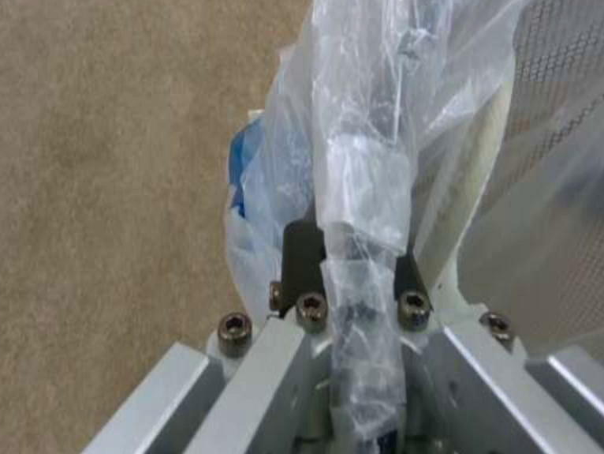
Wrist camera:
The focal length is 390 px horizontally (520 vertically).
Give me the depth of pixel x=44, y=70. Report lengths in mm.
445 millimeters
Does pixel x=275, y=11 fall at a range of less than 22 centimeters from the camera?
no
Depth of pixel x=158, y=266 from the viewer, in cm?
41.5 centimeters
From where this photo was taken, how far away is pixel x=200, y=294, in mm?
415 millimeters
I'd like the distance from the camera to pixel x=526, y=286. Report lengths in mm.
238 millimeters
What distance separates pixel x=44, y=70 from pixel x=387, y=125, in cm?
48.1 centimeters
